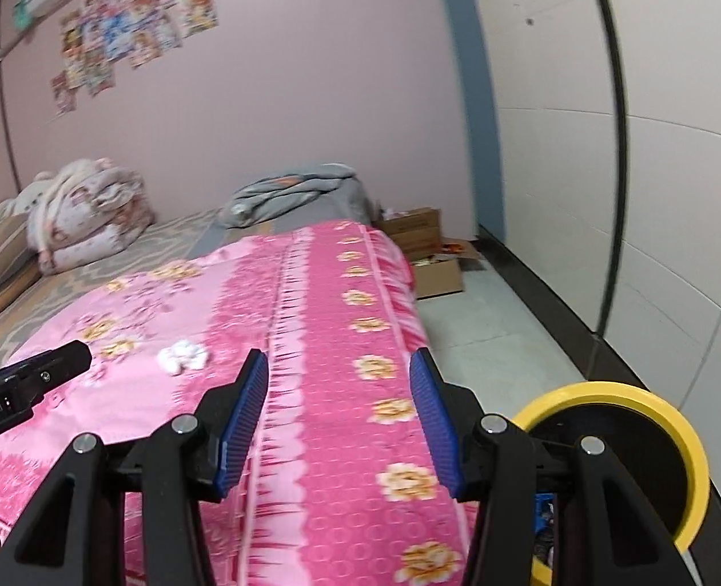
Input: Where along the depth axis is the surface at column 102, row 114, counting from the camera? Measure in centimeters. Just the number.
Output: 145.6
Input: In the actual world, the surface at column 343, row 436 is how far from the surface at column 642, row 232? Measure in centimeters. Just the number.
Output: 81.3
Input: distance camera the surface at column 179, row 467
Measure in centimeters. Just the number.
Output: 6.5
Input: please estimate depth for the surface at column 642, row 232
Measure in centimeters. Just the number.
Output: 63.9
